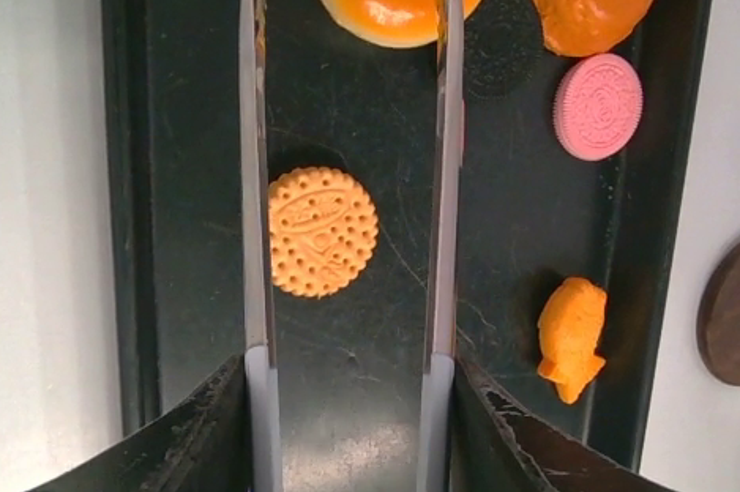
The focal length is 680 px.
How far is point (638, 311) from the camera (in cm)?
32.0
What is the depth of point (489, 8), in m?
0.25
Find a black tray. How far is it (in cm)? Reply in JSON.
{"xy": [565, 216], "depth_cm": 30.8}
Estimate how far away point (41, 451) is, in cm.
23.8
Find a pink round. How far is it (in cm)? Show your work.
Position in the image: (598, 98)
Endpoints: (598, 55), (598, 160)
Size in pixels = 160 - 55 = 105 px
True size ≈ 4.4 cm
Distance = focal length × true size / size in pixels = 680 × 4.4 / 105 = 28.5 cm
